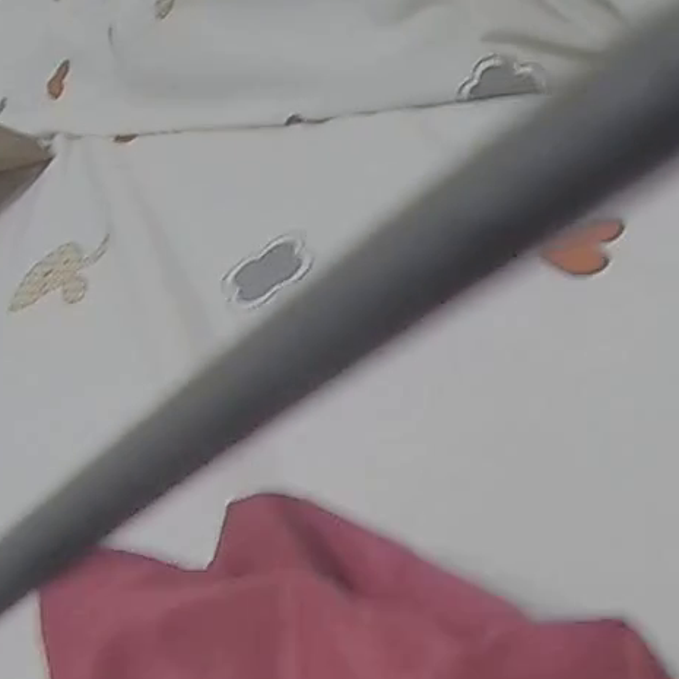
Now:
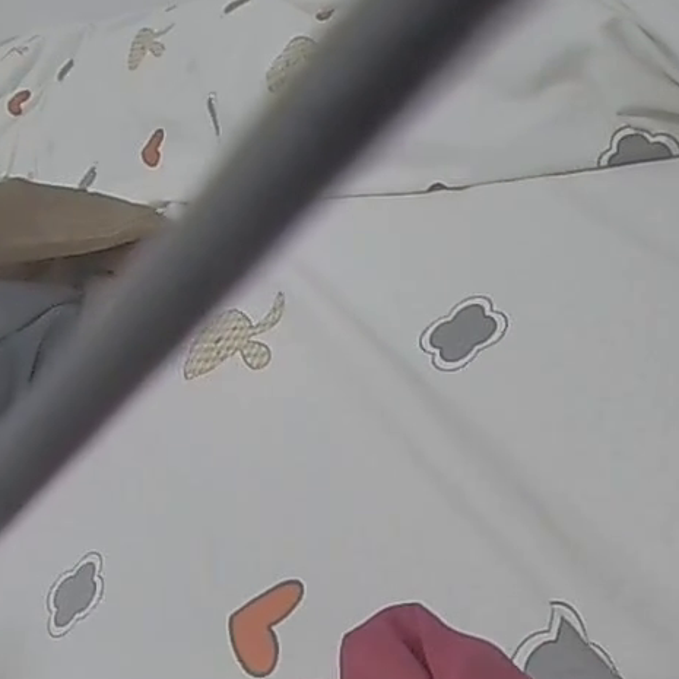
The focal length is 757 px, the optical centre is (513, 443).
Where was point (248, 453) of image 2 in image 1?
[35, 392]
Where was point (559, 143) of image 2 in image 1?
[420, 72]
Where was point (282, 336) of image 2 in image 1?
[102, 270]
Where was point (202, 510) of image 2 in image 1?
out of view
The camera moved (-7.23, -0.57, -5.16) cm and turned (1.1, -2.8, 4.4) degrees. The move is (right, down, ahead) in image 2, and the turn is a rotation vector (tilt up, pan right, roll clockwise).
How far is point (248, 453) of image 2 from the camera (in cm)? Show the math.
Same point in image 1: (35, 392)
Lens distortion: too large to triangulate
Depth ≈ 38.2 cm
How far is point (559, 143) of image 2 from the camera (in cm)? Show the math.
Same point in image 1: (420, 72)
Lens distortion: too large to triangulate
Depth ≈ 42.9 cm
